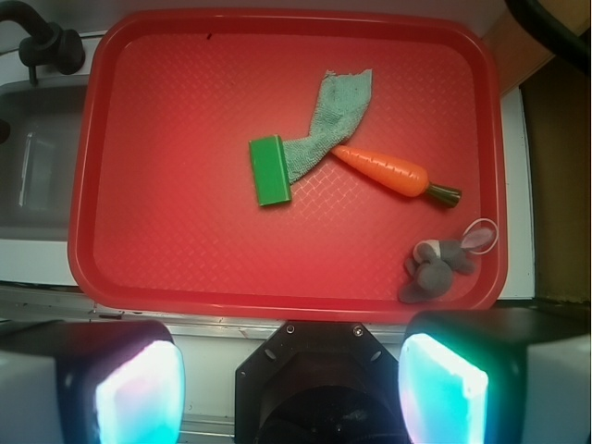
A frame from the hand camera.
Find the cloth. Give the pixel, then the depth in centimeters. (334,121), 31 centimeters
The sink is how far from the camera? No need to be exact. That's 33 centimeters.
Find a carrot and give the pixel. (384,169)
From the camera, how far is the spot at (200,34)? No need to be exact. Roughly 33 centimeters.
